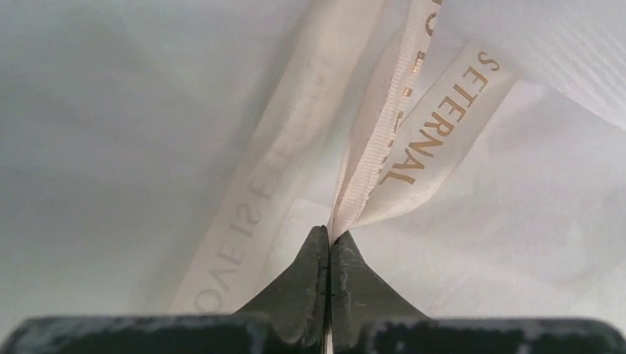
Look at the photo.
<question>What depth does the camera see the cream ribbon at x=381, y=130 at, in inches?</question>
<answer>It's 5.2 in away.</answer>
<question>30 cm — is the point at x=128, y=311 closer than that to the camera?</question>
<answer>yes</answer>
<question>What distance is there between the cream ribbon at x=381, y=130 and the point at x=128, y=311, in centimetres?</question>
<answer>About 11.6 cm apart.</answer>
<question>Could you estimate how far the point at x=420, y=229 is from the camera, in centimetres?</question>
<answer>19.0 cm from the camera.</answer>
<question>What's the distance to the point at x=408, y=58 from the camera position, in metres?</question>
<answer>It's about 0.135 m away.</answer>
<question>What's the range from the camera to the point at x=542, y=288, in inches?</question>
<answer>Roughly 8.5 in.</answer>
